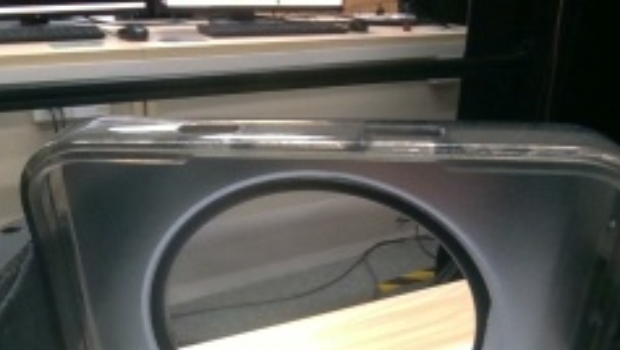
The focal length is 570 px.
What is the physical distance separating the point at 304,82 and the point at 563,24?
0.694 meters

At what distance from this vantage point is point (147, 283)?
0.075 m

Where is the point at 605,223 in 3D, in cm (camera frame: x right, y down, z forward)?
(3.5, 0.6, 7.1)

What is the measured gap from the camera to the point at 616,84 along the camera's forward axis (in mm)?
1525

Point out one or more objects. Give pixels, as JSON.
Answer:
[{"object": "phone case", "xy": [336, 333]}]

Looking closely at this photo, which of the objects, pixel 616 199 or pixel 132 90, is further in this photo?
pixel 132 90

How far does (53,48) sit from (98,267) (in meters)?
1.343

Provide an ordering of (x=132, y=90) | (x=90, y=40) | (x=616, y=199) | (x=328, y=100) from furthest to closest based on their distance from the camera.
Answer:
(x=328, y=100), (x=90, y=40), (x=132, y=90), (x=616, y=199)

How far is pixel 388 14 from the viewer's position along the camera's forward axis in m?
2.227

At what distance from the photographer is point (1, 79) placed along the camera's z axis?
3.401ft

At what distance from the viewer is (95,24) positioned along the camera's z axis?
1.542m

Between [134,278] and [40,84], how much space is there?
0.940 m

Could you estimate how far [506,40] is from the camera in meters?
1.430

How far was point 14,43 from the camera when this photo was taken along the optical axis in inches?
52.22

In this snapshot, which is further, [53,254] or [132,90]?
[132,90]

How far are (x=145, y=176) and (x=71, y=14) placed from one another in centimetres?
163.5

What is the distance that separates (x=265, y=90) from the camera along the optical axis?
1.086 m

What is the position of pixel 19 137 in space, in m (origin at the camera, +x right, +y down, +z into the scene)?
(-0.651, -0.086, 1.206)
